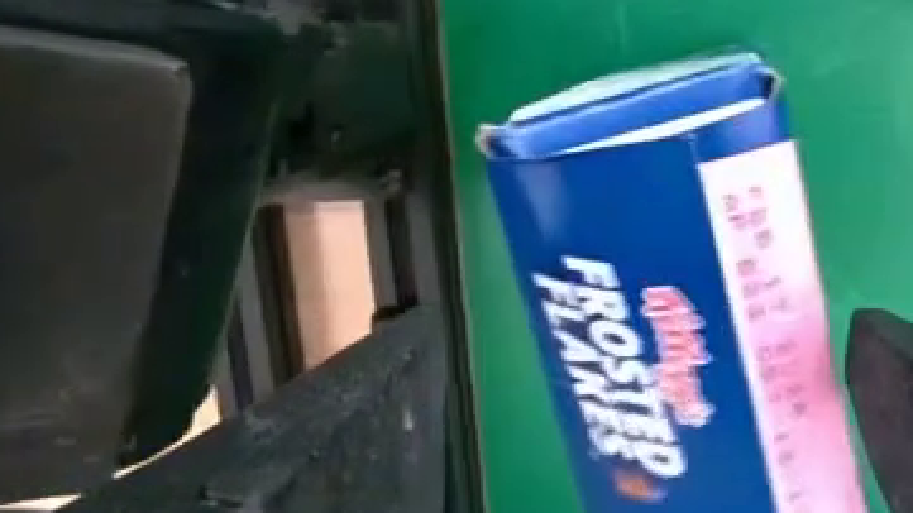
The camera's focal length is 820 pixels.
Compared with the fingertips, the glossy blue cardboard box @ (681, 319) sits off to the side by 0.4 cm to the right.
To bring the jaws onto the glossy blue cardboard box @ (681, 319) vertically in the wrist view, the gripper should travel 0.4 cm up.
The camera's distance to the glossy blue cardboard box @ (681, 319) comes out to 10.7 cm.
